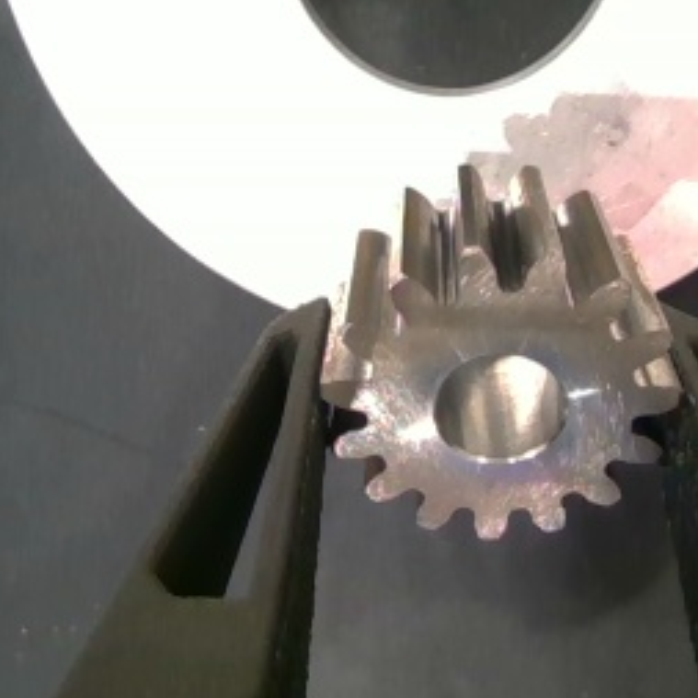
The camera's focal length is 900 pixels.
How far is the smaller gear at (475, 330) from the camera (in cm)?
11.4
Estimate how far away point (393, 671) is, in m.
0.213
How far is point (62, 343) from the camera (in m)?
0.173
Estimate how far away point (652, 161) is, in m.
0.145
